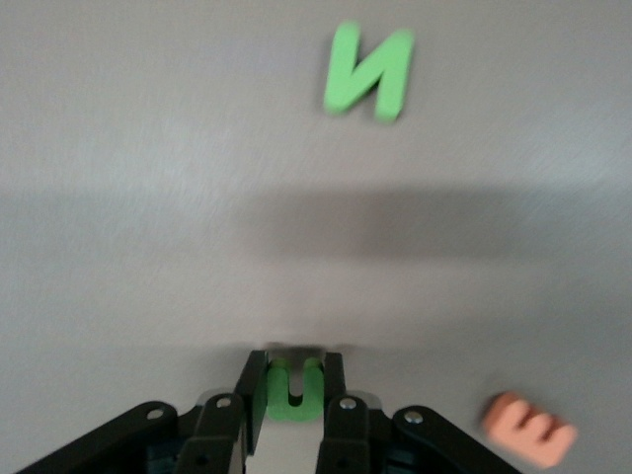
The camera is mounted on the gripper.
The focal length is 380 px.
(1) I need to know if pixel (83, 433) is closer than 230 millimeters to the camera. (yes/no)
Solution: Yes
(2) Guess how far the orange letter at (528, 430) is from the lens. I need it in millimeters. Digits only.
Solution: 156
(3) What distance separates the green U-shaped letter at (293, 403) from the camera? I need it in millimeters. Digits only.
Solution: 158
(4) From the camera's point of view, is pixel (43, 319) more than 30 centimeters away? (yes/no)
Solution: No
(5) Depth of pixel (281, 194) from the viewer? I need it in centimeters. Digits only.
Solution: 15.4
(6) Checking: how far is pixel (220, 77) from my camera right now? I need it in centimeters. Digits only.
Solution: 14.8
